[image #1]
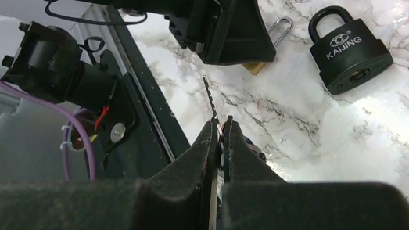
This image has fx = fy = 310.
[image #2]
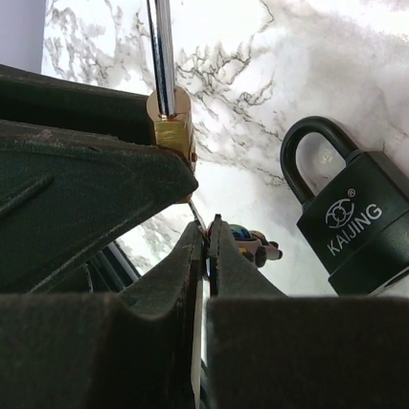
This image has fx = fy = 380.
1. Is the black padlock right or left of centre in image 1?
right
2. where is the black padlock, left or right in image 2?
right
